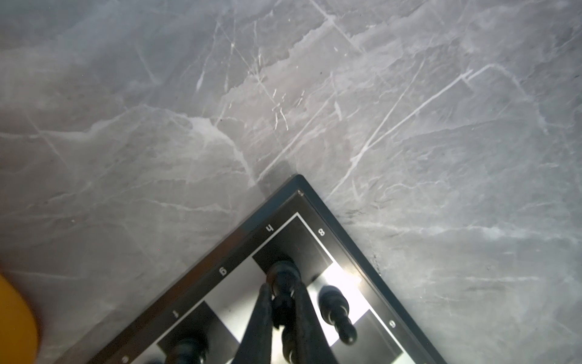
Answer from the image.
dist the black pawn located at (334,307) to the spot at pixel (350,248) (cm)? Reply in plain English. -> It comes to 2.9 cm.
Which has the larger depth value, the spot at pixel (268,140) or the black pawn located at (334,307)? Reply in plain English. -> The spot at pixel (268,140), by depth.
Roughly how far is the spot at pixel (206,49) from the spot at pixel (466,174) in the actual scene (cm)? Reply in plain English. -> My estimate is 18.2 cm.
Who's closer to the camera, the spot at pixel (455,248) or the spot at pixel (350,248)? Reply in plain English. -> The spot at pixel (350,248) sits closer.
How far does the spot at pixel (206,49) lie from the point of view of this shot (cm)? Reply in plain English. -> I'd say 12.3 cm.
